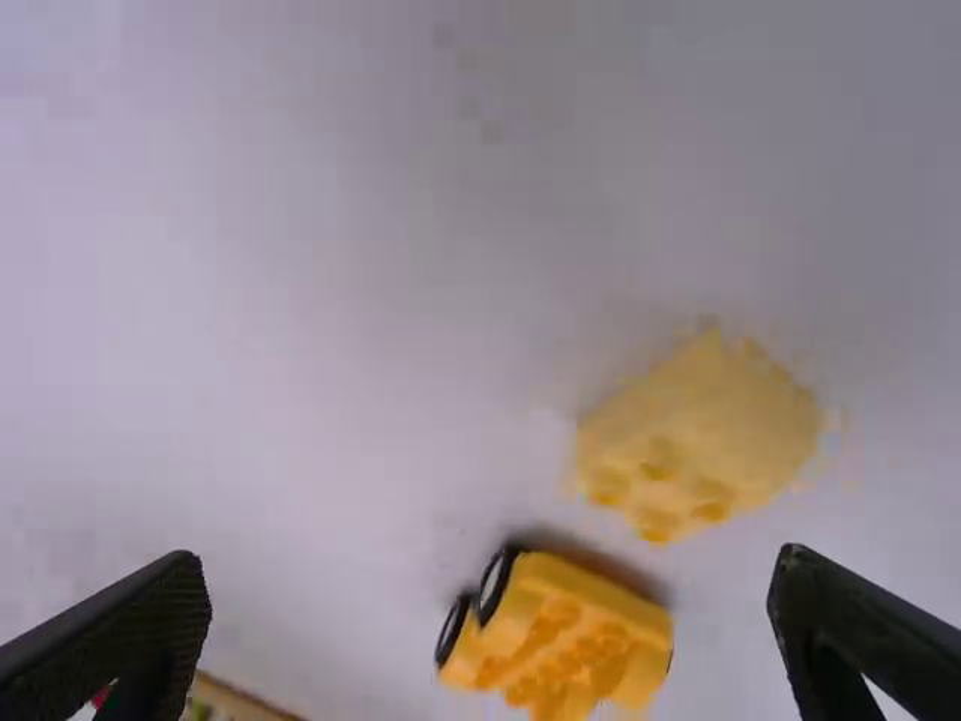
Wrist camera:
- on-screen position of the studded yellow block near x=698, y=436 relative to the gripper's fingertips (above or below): above
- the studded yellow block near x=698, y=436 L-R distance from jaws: right 4 cm
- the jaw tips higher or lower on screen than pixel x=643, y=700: higher
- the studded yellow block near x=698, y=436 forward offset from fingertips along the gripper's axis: 3 cm
